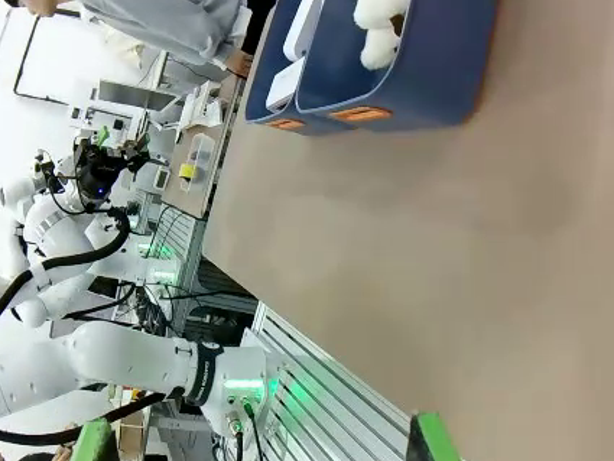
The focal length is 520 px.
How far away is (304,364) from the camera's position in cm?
92.8

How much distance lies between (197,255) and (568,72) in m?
2.03

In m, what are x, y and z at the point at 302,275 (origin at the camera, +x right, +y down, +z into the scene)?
(-0.006, 0.058, 0.679)

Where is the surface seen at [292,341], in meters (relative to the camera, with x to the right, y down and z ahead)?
(-0.028, 0.215, 1.001)

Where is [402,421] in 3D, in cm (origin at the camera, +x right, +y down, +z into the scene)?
(12.7, 25.0, 65.0)

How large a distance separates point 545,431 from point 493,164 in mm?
215

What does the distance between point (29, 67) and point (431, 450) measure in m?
5.73

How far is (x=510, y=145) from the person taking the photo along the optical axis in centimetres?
39.5

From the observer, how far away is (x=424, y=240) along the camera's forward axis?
471mm

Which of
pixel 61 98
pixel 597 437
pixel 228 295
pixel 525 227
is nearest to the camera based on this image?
pixel 597 437

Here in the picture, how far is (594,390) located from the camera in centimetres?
27.4

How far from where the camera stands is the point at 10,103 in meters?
4.64

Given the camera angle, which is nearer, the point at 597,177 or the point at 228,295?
the point at 597,177

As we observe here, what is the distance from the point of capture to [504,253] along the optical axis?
374 mm

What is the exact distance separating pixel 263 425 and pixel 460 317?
2.274 feet

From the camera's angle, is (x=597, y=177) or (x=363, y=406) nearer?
(x=597, y=177)

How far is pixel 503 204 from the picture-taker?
38.9 centimetres

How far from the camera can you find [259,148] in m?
0.98

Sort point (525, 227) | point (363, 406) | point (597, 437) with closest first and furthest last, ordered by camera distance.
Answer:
point (597, 437)
point (525, 227)
point (363, 406)

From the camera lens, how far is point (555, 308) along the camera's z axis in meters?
0.32

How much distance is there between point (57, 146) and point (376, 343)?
5.07 meters

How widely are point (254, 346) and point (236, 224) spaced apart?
1.002ft

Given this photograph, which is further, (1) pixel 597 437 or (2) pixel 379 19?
(2) pixel 379 19
